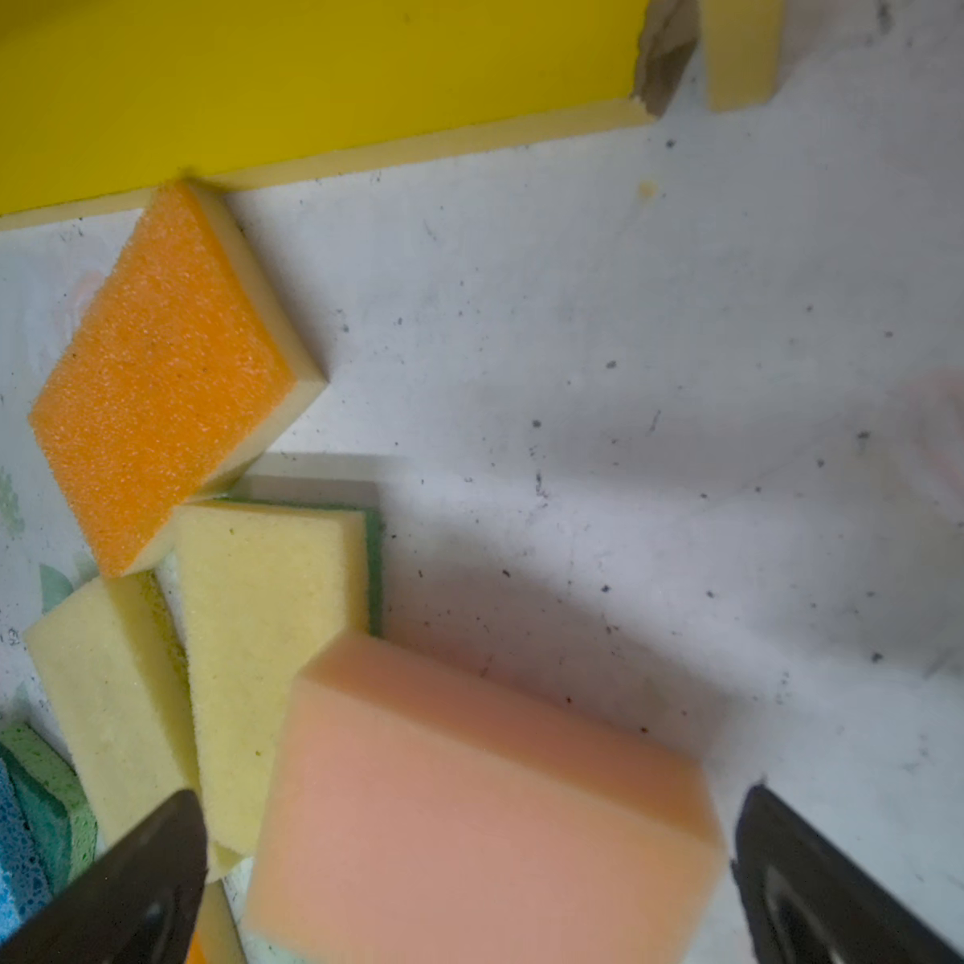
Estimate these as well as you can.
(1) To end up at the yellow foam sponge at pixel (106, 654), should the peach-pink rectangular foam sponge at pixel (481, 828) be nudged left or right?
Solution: left
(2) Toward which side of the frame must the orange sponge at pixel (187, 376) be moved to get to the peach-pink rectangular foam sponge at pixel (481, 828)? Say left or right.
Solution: right
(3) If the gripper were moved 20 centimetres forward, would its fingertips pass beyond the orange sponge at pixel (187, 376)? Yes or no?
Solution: yes
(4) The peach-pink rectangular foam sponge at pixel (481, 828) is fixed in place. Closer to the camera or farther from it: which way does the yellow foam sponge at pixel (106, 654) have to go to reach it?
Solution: closer
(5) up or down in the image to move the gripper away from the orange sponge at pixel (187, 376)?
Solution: down
